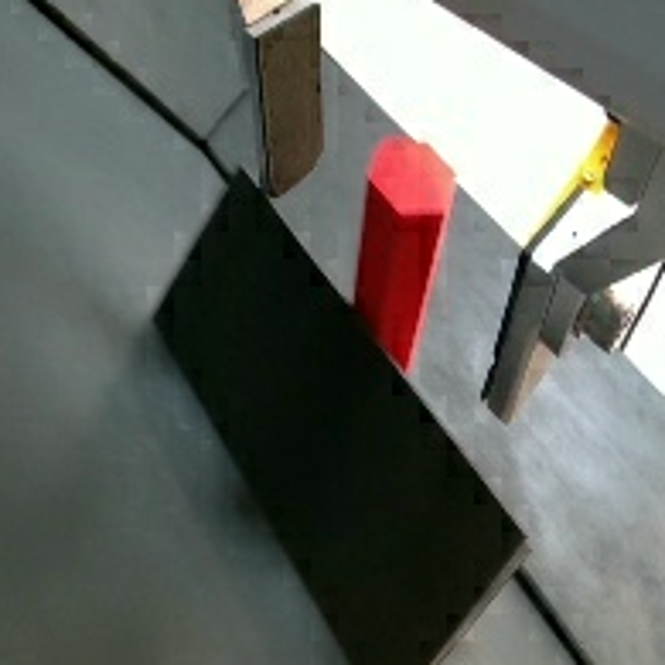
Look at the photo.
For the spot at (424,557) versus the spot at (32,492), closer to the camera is the spot at (32,492).
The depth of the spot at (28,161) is 19.0cm.
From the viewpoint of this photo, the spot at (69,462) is 10.6cm away.
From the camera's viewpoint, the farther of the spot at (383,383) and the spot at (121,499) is the spot at (383,383).
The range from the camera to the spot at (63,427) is 11.1cm.
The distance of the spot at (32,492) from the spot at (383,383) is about 8.0cm.
